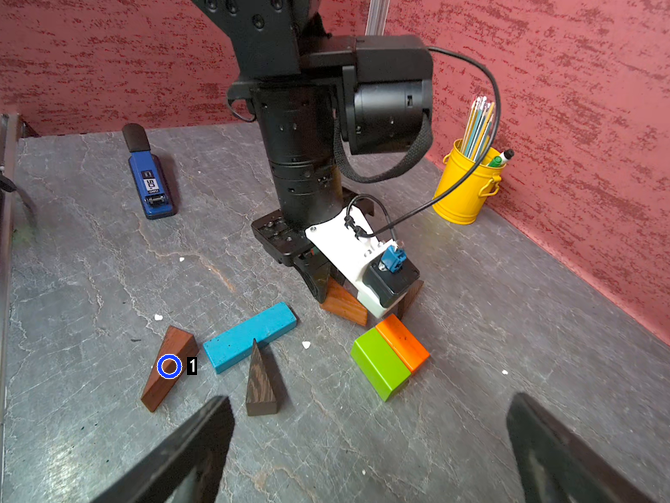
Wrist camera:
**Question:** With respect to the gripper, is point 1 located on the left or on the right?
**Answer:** Left.

